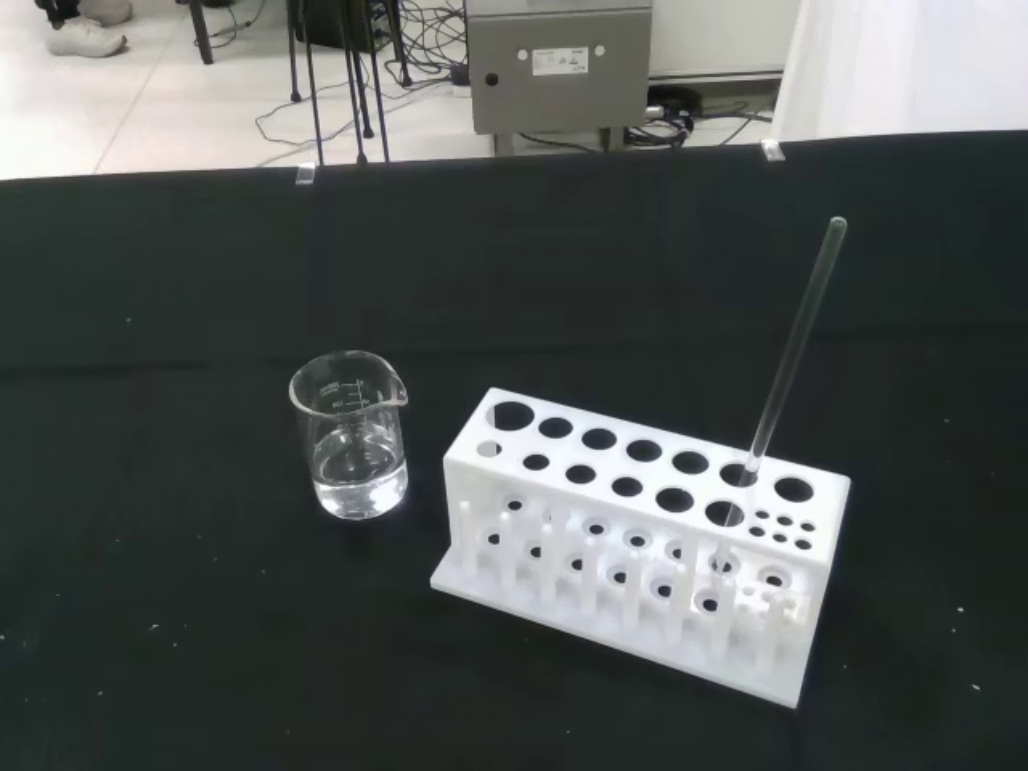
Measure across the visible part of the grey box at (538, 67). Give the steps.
Real size ≈ 43.0 cm
Edges: (471, 67), (648, 67)
Size in the image = 648 − 471 = 177 px
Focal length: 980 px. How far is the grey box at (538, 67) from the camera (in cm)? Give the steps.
Distance = focal length × real size / size in the image = 980 × 43.0 / 177 = 238.1 cm
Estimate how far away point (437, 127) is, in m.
2.73
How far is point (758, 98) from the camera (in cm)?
278.9
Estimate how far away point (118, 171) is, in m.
2.60
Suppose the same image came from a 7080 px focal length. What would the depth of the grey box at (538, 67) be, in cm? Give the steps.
Distance = focal length × real size / size in the image = 7080 × 43.0 / 177 = 1720.0 cm
